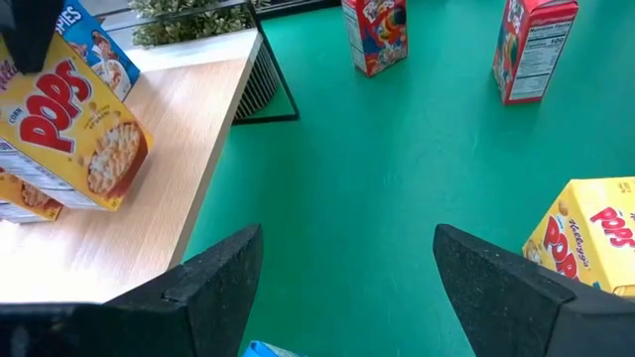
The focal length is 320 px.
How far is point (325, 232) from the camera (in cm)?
36.6
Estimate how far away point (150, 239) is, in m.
0.234
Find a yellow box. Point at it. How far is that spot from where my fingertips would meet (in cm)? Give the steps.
Where the fingertips would meet: at (350, 237), depth ~ 11.0 cm
Yellow box: at (75, 145), depth ~ 21.8 cm
Forward = object depth - fingertip depth = 21.8 - 11.0 = 10.8 cm
Right of the fingertips ~ -17.8 cm
Down from the fingertips ~ -4.4 cm
Straight-line distance = sqrt(forward**2 + right**2 + down**2) = sqrt(10.8**2 + (-17.8)**2 + (-4.4)**2) = 21.3 cm
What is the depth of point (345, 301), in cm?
31.9
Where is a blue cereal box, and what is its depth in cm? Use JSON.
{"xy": [77, 28], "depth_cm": 29.3}
